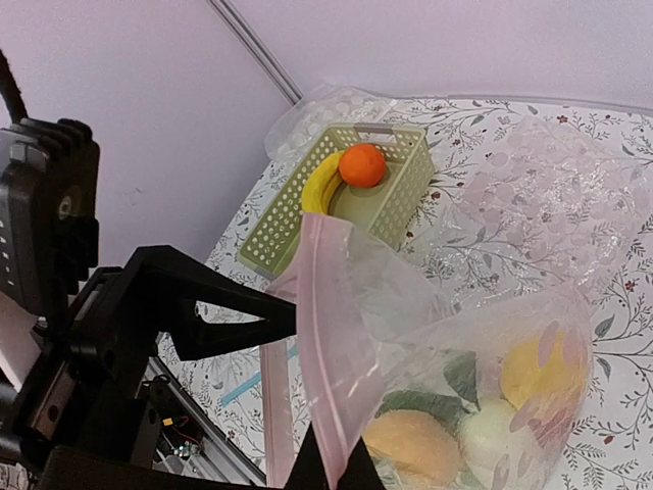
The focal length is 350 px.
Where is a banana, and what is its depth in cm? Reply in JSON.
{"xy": [324, 179], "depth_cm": 56.7}
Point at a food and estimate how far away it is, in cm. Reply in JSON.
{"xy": [361, 165], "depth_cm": 53.6}
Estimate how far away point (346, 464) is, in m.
0.064
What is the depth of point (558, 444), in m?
0.243
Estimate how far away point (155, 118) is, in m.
0.633
